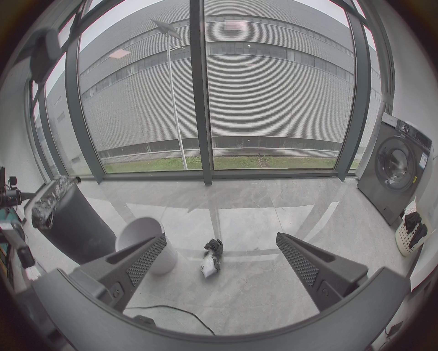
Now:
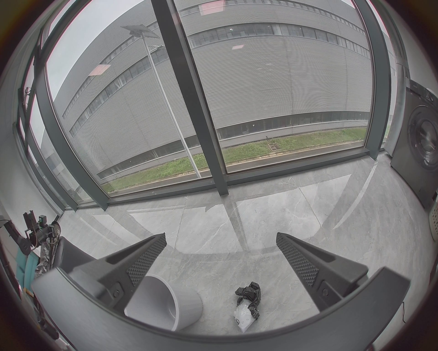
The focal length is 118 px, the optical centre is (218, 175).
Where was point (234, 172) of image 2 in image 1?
[221, 169]
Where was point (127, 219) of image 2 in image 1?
[121, 193]
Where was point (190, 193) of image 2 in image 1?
[181, 180]
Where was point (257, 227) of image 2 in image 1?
[228, 209]
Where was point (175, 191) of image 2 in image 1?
[168, 176]
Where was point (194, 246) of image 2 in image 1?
[178, 216]
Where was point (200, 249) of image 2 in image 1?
[182, 218]
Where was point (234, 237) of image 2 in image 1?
[209, 213]
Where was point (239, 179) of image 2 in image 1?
[221, 175]
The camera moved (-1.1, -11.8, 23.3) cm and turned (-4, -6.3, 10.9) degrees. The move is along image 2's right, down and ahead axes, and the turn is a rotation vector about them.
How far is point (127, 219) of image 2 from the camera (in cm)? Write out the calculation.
Match in image 1: (121, 193)
Lens distortion: too large to triangulate
Depth by eye ≈ 86.4 cm
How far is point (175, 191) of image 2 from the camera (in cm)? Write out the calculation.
Match in image 1: (168, 176)
Lens distortion: small
Corrected for the turn = (168, 176) rotated by (4, 6.3, -10.9) degrees = (183, 176)
Disparity in y = 176 - 191 = -15 px
Pixels from centre = 176 - 175 = 1 px
Depth = (focal length × move down - pixels from centre × move ahead) / disparity = (118 × (-11.8) - 1 × 23.3) / (-15) = (-1392.4 - 23.3) / (-15) = -1415.7 / (-15) = 94.4 cm
